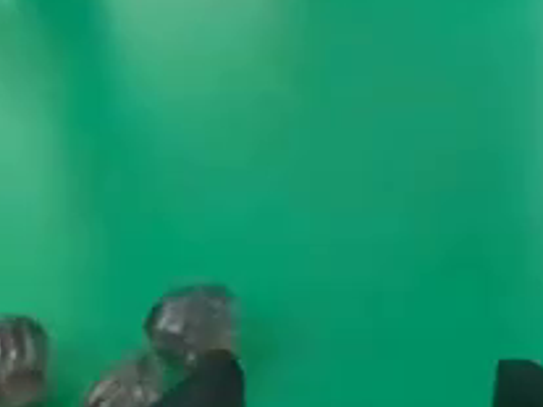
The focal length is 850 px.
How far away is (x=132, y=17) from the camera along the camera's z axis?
12.85 inches

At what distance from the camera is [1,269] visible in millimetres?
240

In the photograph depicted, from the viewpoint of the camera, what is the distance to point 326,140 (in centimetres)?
26.1

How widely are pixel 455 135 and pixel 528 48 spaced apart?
0.05m

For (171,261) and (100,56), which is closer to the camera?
(171,261)

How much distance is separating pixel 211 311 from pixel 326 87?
108mm

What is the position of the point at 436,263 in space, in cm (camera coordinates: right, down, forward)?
(4.4, 1.6, 22.2)

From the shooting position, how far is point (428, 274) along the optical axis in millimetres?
220

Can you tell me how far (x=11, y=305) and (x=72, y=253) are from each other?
0.88 inches

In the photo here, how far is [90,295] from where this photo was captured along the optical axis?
0.23 meters

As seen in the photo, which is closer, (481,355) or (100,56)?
(481,355)

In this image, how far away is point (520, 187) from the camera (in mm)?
237

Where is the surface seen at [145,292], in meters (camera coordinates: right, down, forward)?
(-0.033, 0.024, 0.227)

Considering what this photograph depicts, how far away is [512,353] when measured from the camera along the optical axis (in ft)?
0.65

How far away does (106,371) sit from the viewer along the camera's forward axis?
8.11 inches

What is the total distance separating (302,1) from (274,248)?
0.401 ft

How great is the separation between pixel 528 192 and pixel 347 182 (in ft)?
0.17

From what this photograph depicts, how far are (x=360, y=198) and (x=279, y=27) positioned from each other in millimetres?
94

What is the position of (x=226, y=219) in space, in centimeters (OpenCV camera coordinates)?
(-1.2, 0.5, 24.3)

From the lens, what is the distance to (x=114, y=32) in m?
0.32
